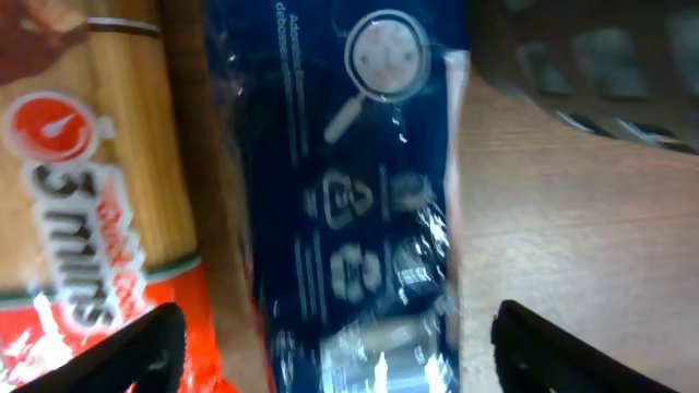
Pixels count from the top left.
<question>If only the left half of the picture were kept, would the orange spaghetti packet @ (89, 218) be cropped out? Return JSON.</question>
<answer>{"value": "no"}</answer>
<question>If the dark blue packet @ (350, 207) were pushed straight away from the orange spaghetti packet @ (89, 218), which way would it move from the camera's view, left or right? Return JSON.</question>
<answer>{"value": "right"}</answer>
